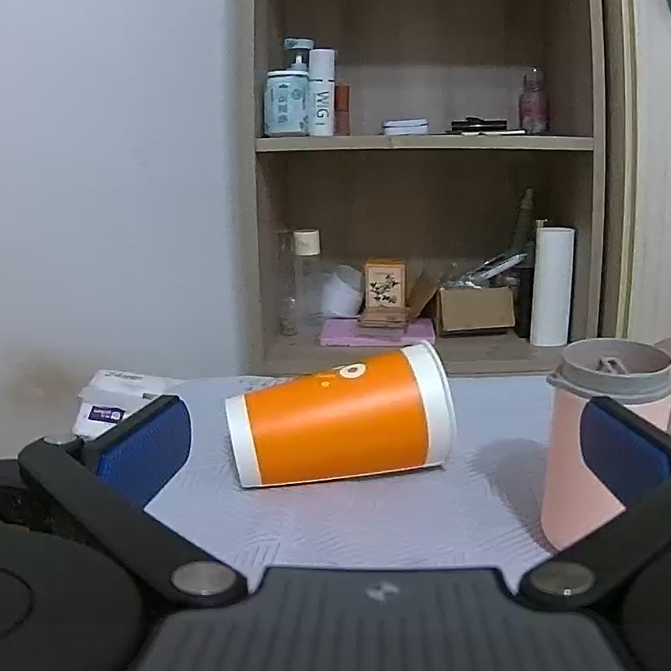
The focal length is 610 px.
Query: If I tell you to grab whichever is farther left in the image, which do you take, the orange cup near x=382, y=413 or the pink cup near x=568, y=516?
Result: the orange cup
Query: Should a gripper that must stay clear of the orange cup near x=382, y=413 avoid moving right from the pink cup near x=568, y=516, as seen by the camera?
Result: no
